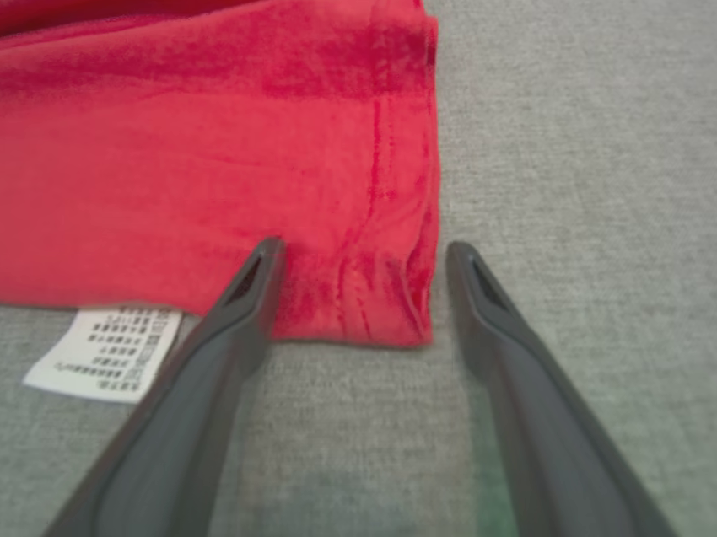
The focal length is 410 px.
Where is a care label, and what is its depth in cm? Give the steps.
Pixel: (107, 351)
Edges: (95, 400), (108, 307)
Size in the image = √((108 − 95)² + (400 − 307)²) = 94 px
Actual size ≈ 2.1 cm
Depth = focal length × actual size / size in the image = 410 × 2.1 / 94 = 9.2 cm
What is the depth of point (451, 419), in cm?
8.3
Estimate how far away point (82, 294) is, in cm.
9.6
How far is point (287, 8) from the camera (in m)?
0.130
